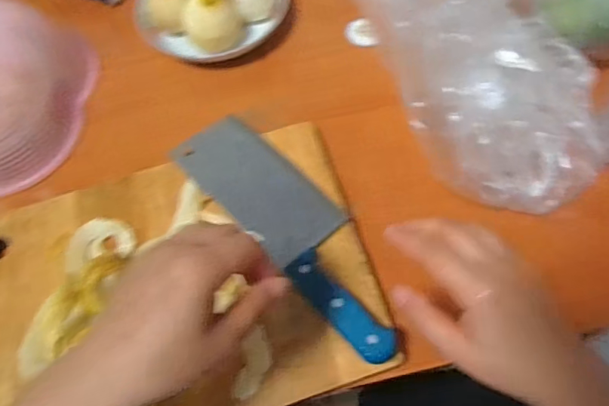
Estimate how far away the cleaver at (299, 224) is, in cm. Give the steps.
Opposite edges: (196, 133), (398, 350)
Real span ≈ 26.9 cm
Span in pixels = √((398 − 196)² + (350 − 133)²) = 296 px
Focal length ≈ 470 px
Distance = focal length × real span ÷ span in pixels = 470 × 26.9 ÷ 296 = 42.7 cm
